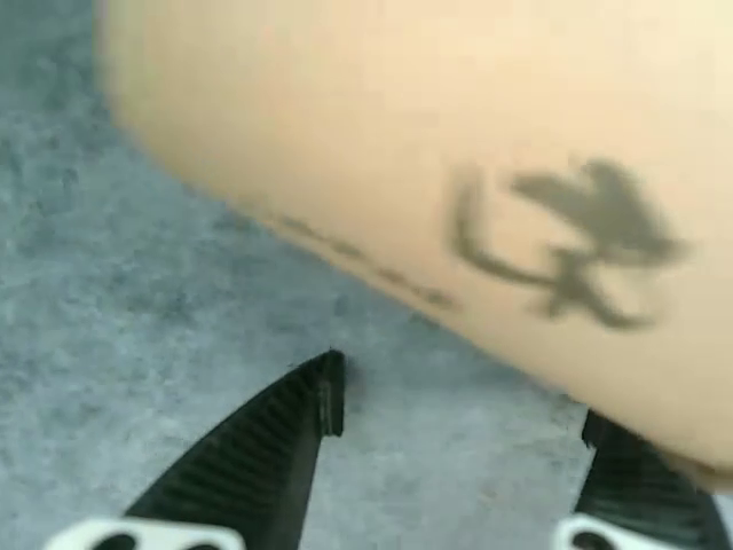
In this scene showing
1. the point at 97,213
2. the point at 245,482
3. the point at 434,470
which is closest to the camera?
the point at 245,482

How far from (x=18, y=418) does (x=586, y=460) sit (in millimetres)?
139

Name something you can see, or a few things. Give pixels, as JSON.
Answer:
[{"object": "loose paper cup", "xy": [458, 172]}]

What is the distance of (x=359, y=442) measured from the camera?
12.8 centimetres

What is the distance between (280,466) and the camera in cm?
9.2

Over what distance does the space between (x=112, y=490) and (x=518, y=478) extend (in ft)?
0.34

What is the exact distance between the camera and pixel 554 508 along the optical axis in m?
0.14

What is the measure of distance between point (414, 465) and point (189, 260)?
74 mm

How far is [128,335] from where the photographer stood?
11.7 centimetres

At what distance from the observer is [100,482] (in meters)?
0.13

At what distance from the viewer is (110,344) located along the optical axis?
0.12 meters

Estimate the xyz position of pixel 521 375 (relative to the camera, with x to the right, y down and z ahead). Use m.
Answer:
(0.034, 0.024, 0.123)

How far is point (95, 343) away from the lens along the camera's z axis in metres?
0.12

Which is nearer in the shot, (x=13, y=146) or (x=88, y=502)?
(x=13, y=146)

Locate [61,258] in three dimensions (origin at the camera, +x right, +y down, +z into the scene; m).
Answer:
(-0.068, -0.004, 0.111)

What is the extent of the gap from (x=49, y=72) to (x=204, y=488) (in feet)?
0.27

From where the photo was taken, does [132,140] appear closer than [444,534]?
Yes

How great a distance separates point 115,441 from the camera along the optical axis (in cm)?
12.6
